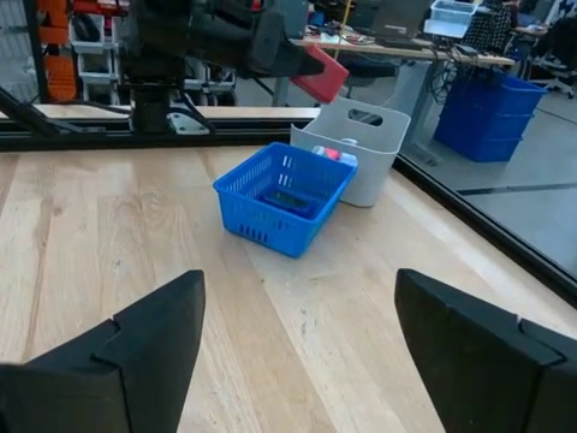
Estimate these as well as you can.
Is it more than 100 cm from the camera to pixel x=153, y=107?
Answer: No.
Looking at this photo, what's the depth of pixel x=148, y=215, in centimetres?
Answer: 41.5 cm.
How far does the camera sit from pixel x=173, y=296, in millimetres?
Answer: 84 mm.
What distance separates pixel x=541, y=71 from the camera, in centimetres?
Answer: 522.0 cm.
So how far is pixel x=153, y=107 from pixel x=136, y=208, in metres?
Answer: 0.188 m.
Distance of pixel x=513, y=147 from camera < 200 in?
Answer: Yes.
